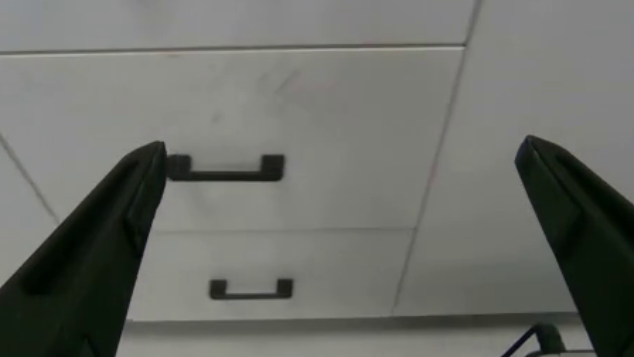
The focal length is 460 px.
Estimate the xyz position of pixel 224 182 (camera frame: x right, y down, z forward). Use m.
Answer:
(-0.081, 0.004, 0.402)

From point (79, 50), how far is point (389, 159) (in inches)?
9.58

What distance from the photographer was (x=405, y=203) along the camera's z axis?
43.0 cm

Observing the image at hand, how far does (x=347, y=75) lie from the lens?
0.325 m

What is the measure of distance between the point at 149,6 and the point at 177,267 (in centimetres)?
30.5

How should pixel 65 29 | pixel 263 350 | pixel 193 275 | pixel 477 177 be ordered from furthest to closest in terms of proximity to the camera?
pixel 263 350 > pixel 193 275 > pixel 477 177 > pixel 65 29

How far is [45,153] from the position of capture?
14.78 inches

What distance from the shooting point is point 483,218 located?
0.452 m

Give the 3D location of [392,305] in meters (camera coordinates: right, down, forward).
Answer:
(0.095, 0.161, 0.583)

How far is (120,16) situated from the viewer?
0.291m

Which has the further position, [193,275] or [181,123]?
[193,275]

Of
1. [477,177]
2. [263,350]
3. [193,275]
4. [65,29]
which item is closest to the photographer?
[65,29]

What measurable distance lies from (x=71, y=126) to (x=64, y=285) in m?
0.314

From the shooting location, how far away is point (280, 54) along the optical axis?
31.1cm

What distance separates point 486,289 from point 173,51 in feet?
1.479

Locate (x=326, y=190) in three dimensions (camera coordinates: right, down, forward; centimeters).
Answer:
(0.8, 1.1, 41.4)

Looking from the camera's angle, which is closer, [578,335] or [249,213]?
[249,213]

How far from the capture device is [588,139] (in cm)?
37.6

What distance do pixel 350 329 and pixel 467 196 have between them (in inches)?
14.36

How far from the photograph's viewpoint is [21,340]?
0.069 metres

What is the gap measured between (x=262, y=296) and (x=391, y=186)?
0.216m

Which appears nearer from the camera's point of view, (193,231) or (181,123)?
(181,123)

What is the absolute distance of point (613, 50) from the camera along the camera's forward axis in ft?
1.031
